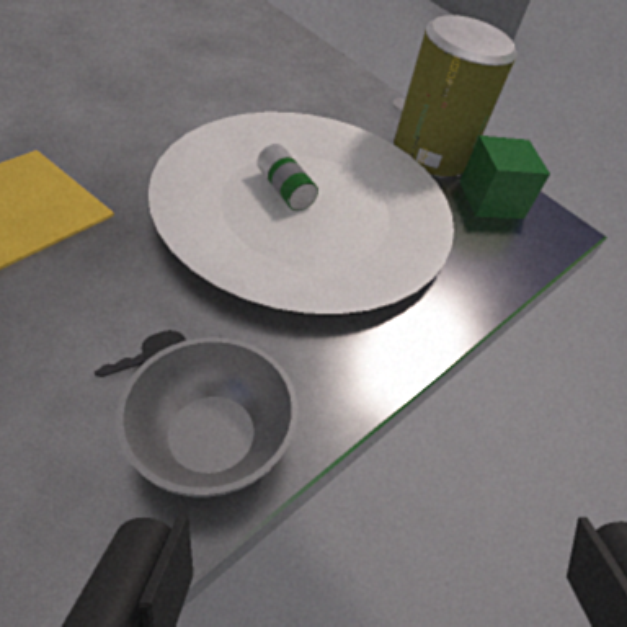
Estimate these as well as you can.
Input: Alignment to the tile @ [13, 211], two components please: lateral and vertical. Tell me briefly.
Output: Just 22.4 cm to the left and 3.6 cm up.
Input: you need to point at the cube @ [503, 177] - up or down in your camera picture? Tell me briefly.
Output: That's a move up.
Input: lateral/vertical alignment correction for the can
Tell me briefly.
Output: Adjust 7.7 cm to the right and 11.6 cm up.
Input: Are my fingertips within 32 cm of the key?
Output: Yes.
